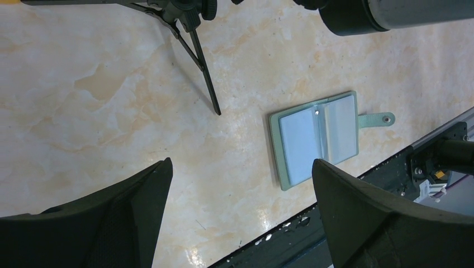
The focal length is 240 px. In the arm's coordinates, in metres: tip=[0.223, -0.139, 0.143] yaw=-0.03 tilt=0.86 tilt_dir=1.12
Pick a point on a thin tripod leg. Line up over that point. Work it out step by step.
Thin tripod leg: at (193, 33)
Going straight down, the gripper lands at: (190, 139)
Offset right in the picture ~ -0.011 m
Offset up in the picture ~ 0.096 m
Picture right, in the arm's axes = (cos(yaw), sin(yaw)) = (cos(-0.03), sin(-0.03)) = (1.000, -0.030)
Picture up, in the arm's axes = (-sin(yaw), cos(yaw)) = (0.030, 1.000)
Move = offset right * picture right + offset up * picture up = -0.011 * (1.000, -0.030) + 0.096 * (0.030, 1.000) = (-0.008, 0.096) m
New position = tip + move = (0.223, -0.139) + (-0.008, 0.096) = (0.215, -0.043) m
Length of the move = sqrt((-0.008)**2 + 0.096**2) = 0.096 m
Lined up before the move (within 0.02 m)? 0.096 >= 0.02, so no
